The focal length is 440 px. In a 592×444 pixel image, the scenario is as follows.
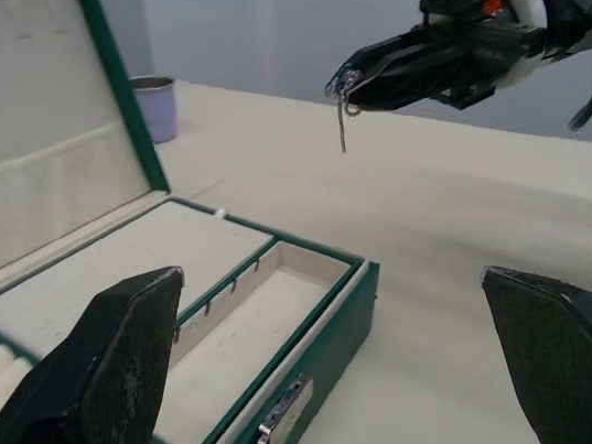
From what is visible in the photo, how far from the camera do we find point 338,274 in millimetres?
261

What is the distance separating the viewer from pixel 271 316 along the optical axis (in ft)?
0.798

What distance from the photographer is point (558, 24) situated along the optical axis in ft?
0.811

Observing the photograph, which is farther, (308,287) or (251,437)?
(308,287)

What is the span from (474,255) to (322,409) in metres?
0.201

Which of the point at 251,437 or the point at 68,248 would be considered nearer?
the point at 251,437

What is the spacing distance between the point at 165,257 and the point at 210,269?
0.103 feet

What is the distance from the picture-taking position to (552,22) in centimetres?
24.6

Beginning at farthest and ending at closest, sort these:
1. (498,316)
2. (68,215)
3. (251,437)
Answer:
(68,215) → (251,437) → (498,316)

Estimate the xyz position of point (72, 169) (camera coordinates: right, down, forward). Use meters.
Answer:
(-0.156, -0.037, 0.302)

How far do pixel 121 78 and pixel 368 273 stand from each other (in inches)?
8.60

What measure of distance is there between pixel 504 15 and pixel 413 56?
0.188 feet

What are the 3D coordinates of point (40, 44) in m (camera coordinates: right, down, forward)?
(-0.167, -0.116, 0.285)

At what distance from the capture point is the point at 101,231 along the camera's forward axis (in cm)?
28.6

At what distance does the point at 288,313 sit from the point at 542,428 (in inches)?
6.94

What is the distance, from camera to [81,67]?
0.988 feet

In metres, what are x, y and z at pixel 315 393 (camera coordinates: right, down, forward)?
(0.011, 0.092, 0.227)

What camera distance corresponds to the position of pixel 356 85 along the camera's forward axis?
23.5 cm

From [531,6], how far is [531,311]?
0.716 ft

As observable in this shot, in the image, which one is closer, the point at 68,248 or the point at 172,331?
the point at 172,331

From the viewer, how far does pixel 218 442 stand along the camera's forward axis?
0.514ft

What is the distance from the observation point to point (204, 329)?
23.1cm

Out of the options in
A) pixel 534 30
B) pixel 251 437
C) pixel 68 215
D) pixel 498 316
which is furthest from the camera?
pixel 68 215
